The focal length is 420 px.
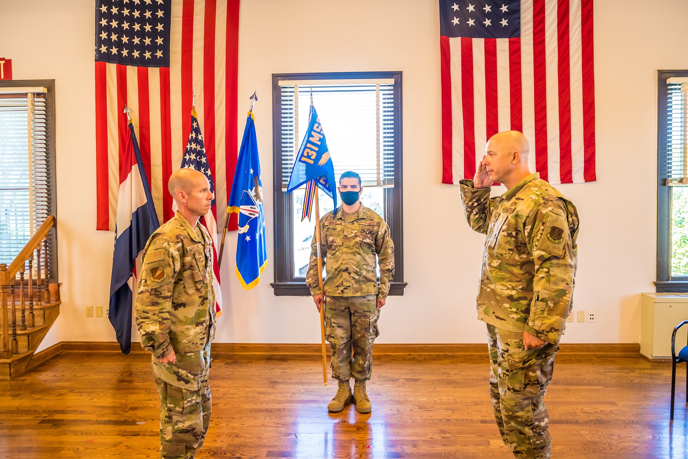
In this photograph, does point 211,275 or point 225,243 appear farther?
point 225,243

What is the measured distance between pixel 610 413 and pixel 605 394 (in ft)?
1.19

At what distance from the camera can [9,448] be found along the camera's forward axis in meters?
2.54

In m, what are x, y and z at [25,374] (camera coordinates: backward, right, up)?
(-3.75, -2.85, -1.30)

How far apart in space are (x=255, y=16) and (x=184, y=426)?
3704mm

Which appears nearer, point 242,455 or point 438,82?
point 242,455

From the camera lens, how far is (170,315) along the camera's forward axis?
1.98 metres

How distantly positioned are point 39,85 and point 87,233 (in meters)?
1.57

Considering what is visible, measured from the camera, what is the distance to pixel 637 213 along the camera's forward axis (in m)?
4.07

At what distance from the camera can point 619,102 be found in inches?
159

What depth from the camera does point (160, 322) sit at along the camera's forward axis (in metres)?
1.91

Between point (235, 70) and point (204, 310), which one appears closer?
point (204, 310)

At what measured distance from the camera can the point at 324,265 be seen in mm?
3361

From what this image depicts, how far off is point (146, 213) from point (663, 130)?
5.05 metres

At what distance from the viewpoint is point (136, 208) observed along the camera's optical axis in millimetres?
4039

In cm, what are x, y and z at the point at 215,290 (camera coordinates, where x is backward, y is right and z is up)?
(-381, -117, -55)

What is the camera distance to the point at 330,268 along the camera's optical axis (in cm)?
306

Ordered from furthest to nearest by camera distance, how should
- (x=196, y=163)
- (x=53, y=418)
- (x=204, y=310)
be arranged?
(x=196, y=163) → (x=53, y=418) → (x=204, y=310)

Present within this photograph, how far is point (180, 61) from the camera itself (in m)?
4.19

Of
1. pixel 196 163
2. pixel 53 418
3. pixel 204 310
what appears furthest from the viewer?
pixel 196 163

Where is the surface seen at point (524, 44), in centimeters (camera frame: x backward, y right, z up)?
(-404, 174, 178)

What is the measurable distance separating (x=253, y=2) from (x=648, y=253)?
4.57m

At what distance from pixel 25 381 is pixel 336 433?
2.84m
